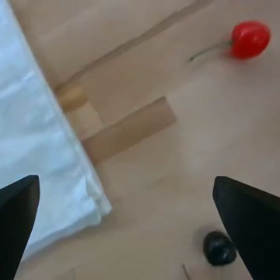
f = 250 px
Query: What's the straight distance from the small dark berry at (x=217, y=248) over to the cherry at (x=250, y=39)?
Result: They're about 15.0cm apart.
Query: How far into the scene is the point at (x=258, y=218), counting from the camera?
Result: I'd say 8.6cm.
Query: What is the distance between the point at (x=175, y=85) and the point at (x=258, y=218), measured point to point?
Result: They're about 13.2cm apart.
